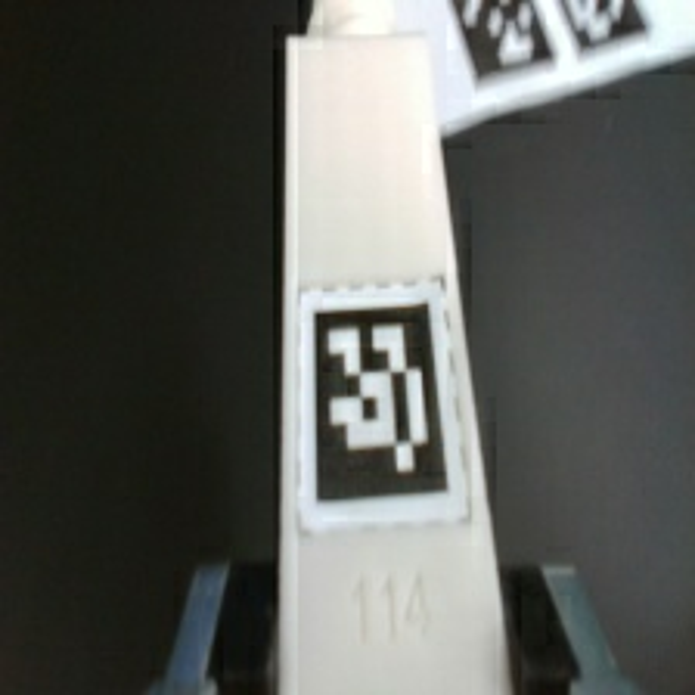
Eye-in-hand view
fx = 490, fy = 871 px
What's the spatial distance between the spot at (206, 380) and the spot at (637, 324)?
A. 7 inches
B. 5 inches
A.
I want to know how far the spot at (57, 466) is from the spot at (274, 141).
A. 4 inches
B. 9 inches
A.
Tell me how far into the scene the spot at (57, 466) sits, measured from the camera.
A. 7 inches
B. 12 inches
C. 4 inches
A.
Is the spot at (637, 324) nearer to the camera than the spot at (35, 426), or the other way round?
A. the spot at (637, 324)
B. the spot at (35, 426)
B.
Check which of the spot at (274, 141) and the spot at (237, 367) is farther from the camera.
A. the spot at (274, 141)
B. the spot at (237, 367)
A.
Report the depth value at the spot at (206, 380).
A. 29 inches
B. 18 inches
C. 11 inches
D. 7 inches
D.
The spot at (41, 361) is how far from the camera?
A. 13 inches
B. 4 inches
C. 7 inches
C.
